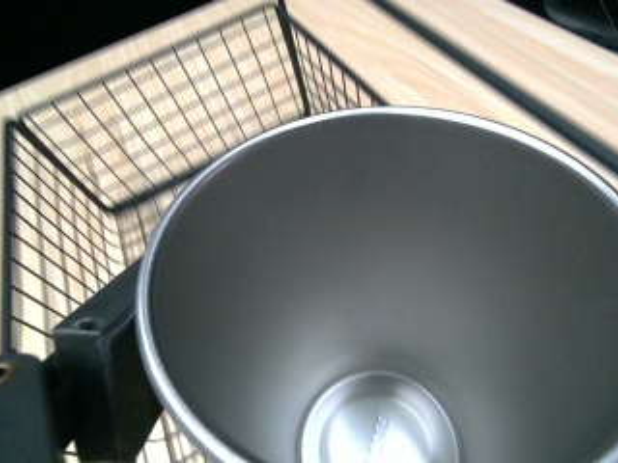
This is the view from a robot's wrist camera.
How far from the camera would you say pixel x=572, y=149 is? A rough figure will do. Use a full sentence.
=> Looking through the camera, pixel x=572, y=149 is about 9 inches away.
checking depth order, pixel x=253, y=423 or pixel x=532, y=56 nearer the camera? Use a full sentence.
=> Measured from the camera, the closer of pixel x=253, y=423 and pixel x=532, y=56 is pixel x=253, y=423.
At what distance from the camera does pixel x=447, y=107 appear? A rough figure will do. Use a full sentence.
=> Looking through the camera, pixel x=447, y=107 is about 10 inches away.
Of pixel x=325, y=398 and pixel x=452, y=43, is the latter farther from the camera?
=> yes
